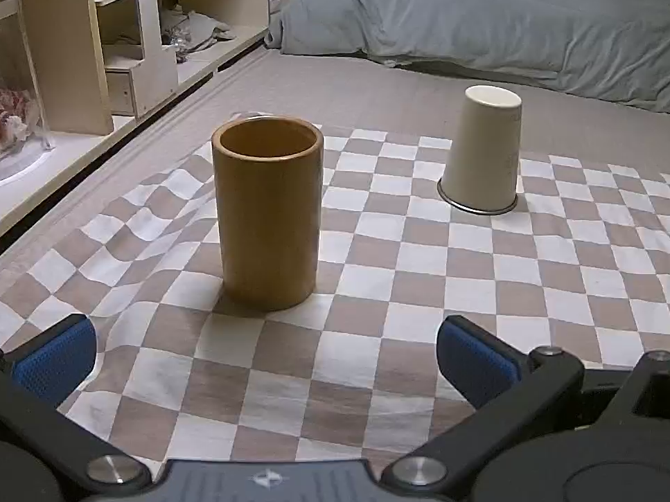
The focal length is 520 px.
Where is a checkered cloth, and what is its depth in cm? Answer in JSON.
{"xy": [338, 376], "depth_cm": 31.5}
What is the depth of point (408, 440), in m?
0.281
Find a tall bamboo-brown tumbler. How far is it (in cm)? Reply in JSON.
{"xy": [273, 169], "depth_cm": 30.4}
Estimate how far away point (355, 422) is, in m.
0.294
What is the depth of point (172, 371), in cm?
33.1
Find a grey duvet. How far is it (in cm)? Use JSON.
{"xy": [550, 7], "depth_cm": 99.2}
